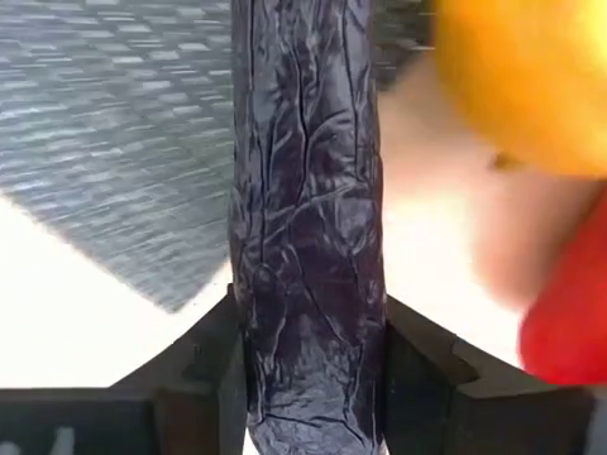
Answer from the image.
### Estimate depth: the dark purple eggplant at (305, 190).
approx. 76mm

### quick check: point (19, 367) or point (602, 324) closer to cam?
point (602, 324)

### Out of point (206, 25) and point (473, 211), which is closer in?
point (206, 25)

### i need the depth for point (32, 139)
approx. 123mm

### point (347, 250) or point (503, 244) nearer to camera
point (347, 250)

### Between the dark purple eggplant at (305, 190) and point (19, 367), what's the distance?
approx. 183mm

